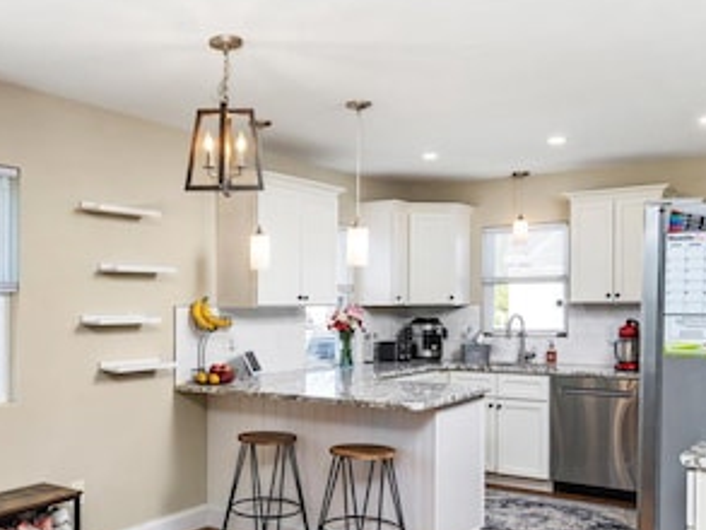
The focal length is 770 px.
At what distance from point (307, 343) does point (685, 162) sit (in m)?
3.16

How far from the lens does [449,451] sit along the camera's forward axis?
4175 millimetres

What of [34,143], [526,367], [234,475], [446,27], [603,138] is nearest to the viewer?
[446,27]

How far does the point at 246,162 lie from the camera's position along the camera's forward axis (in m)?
3.27

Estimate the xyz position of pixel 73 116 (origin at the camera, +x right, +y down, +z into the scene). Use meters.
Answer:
(-1.52, -0.80, 4.06)

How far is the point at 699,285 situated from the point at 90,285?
2915 mm

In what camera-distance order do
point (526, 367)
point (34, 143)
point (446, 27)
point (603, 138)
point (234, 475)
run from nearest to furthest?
point (446, 27), point (34, 143), point (234, 475), point (603, 138), point (526, 367)

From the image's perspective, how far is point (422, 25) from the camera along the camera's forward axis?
3.17 m

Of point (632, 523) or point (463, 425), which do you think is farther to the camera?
point (632, 523)

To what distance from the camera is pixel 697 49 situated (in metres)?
3.59

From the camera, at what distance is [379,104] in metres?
4.39

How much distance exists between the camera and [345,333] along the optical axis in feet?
18.8

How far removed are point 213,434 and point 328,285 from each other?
1389 mm

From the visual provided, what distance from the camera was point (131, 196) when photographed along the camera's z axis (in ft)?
14.5

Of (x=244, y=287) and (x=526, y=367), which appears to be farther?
(x=526, y=367)

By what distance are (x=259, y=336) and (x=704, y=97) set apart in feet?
9.96

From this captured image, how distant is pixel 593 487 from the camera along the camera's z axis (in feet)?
19.8

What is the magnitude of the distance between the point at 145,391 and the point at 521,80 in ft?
8.77

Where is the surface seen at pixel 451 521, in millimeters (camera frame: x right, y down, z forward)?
(519, 1394, 4188)

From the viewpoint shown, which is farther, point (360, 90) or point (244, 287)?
point (244, 287)

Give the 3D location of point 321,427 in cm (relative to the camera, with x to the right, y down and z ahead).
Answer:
(-19, 95, 441)

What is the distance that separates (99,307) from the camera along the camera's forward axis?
163 inches

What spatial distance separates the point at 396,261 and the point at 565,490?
2.26 meters
